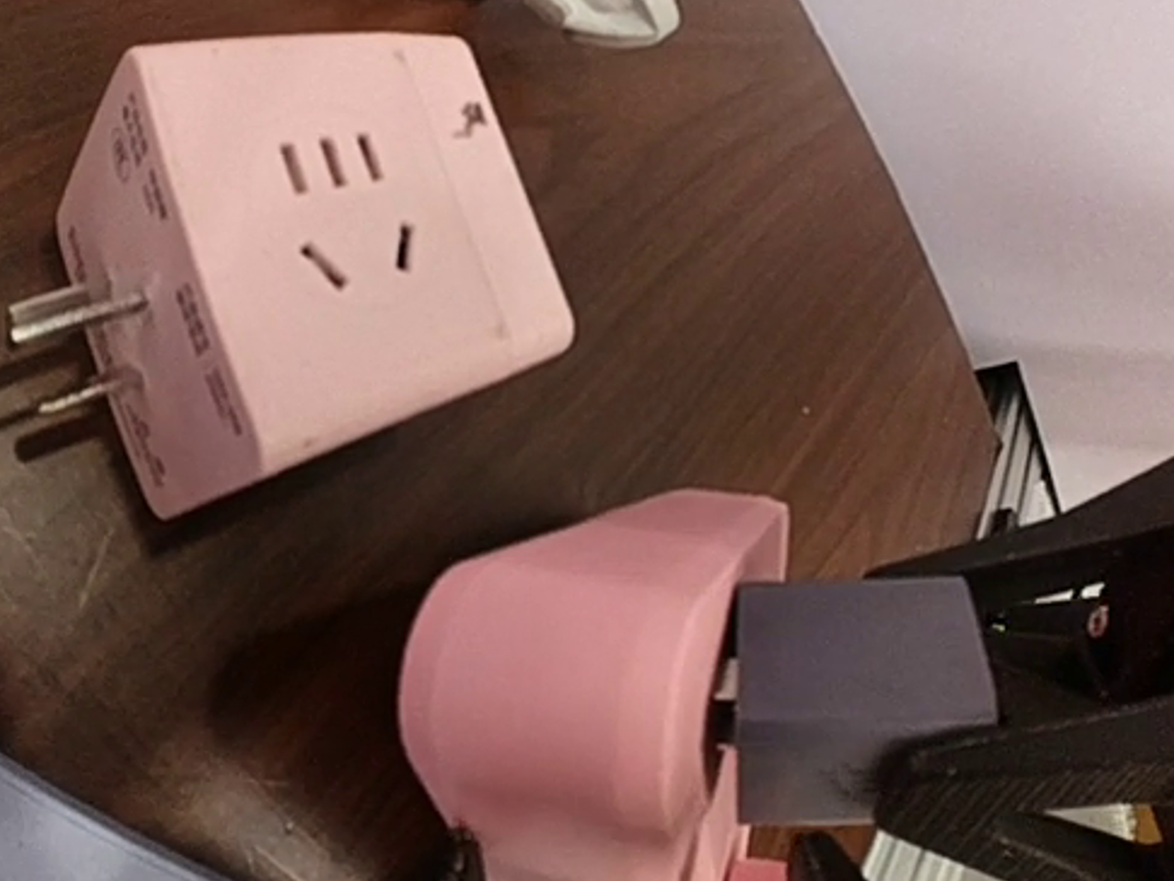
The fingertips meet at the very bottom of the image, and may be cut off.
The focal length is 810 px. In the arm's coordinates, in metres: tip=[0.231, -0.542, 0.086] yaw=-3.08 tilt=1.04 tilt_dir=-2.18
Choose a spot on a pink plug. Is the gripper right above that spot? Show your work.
Pink plug: pixel (566, 652)
Going straight down, the gripper lands at: (636, 869)
Offset right in the picture: about -0.018 m
Offset up in the picture: about 0.027 m
Picture right, in the arm's axes = (cos(yaw), sin(yaw)) = (cos(-3.08), sin(-3.08)) = (-0.998, -0.062)
Picture up, in the arm's axes = (-sin(yaw), cos(yaw)) = (0.062, -0.998)
Move = offset right * picture right + offset up * picture up = -0.018 * (-0.998, -0.062) + 0.027 * (0.062, -0.998) = (0.020, -0.026) m
Target = tip + move = (0.231, -0.542) + (0.020, -0.026) = (0.251, -0.568) m
Length of the move = sqrt(0.020^2 + (-0.026)^2) = 0.033 m
Lined up (within 0.02 m)? 0.033 >= 0.02, so no
